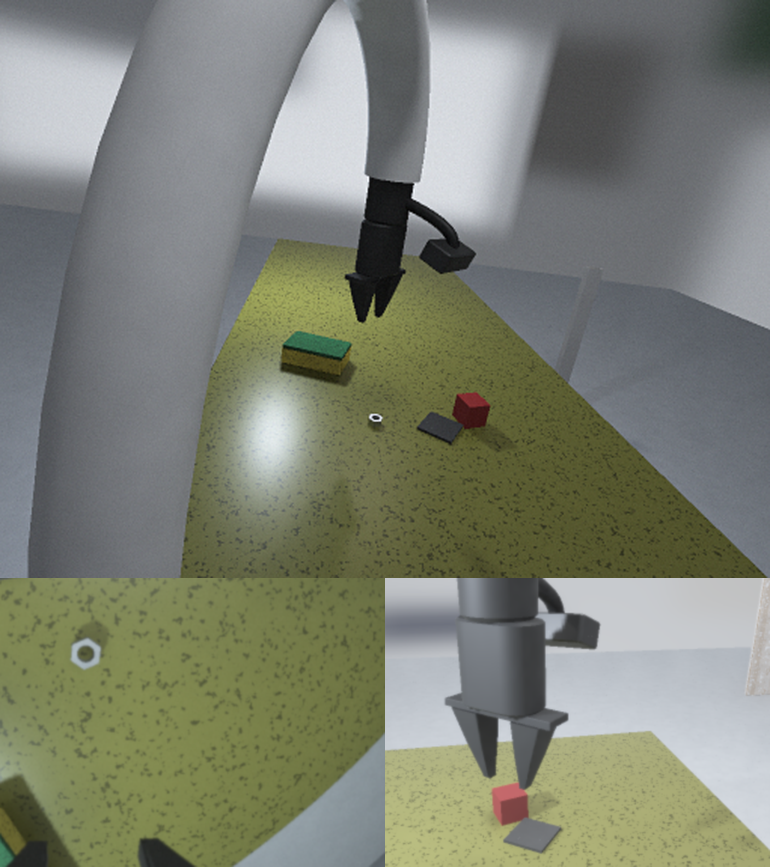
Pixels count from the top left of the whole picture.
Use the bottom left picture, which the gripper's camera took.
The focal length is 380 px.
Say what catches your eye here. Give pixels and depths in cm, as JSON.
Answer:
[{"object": "nut", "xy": [89, 661], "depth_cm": 21.0}]

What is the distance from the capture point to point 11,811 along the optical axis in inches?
9.30

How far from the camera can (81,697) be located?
0.730 ft

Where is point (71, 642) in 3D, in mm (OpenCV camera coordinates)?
(-70, -47, 208)

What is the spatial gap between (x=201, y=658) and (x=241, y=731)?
0.204 feet

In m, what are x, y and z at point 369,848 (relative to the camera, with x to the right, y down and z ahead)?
(0.906, 0.596, 1.676)

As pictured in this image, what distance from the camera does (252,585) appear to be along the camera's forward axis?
0.232 m

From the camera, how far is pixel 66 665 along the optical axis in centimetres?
21.2

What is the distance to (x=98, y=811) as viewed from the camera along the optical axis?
0.844 ft

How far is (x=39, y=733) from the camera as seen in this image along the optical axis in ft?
0.729

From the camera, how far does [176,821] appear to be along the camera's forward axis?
0.925ft

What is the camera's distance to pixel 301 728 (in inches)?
11.30
